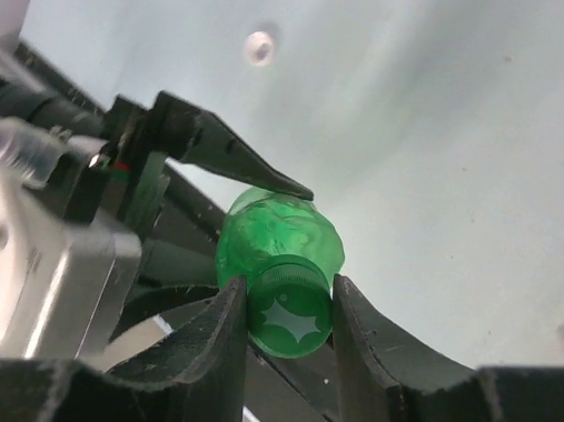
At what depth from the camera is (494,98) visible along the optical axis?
33.0cm

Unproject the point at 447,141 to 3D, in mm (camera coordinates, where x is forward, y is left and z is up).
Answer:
(347, -133, 55)

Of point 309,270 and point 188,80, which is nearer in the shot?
point 309,270

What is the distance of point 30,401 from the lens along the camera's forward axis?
0.033 metres

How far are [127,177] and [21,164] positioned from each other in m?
0.060

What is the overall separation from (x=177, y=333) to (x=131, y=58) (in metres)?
0.491

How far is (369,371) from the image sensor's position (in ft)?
0.234

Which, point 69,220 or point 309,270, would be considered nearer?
point 69,220

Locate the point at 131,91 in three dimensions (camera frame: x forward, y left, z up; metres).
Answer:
(0.518, 0.174, 0.139)

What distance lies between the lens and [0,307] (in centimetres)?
10.5

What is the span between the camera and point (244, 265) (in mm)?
183

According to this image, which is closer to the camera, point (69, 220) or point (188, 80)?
point (69, 220)

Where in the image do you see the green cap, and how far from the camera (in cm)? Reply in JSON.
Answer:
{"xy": [290, 315], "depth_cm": 13.8}

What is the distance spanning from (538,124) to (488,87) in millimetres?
47

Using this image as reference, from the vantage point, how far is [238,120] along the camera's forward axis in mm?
445

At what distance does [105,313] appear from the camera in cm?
12.1

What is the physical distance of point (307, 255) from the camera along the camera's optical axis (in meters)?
0.179

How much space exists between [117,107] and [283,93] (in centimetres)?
27.4
